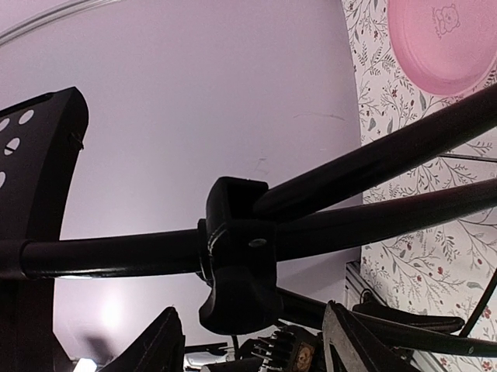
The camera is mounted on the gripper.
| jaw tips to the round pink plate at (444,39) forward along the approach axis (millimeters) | 214 |
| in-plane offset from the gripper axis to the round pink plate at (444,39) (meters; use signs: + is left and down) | [-0.234, -0.151] |
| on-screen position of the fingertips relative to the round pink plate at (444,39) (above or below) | below |
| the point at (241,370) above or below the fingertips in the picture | below |
